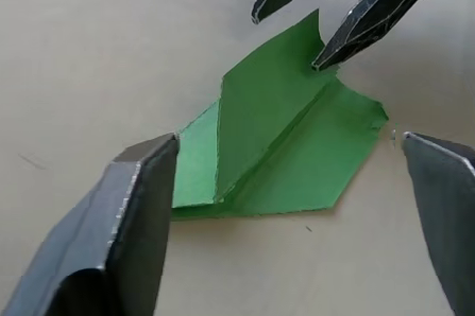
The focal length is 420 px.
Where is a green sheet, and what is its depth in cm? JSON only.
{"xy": [286, 136], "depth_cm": 20.4}
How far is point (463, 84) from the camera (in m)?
0.243
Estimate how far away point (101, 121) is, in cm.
18.6
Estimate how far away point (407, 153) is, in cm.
10.1
